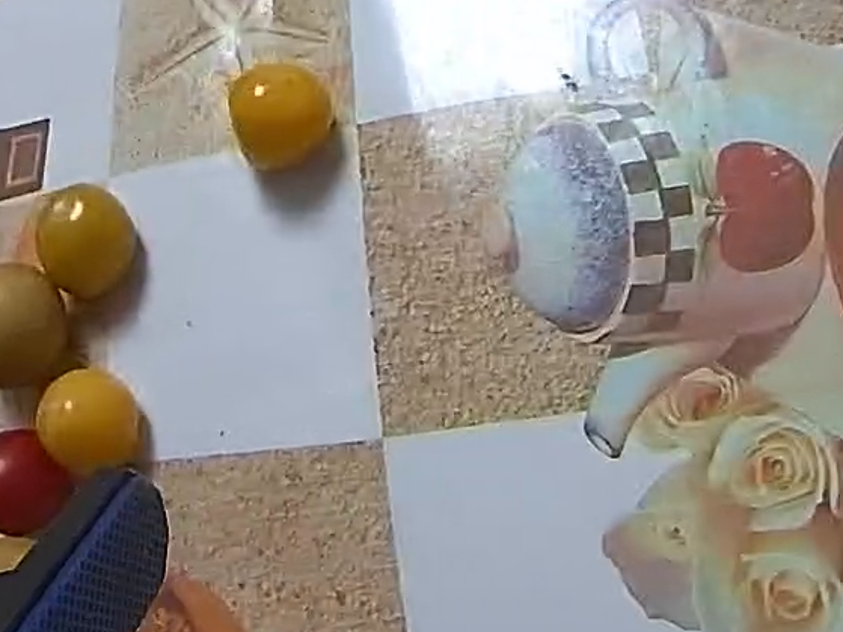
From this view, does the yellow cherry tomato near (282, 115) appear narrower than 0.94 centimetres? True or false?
False.
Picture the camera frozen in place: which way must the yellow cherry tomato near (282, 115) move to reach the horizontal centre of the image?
Right.
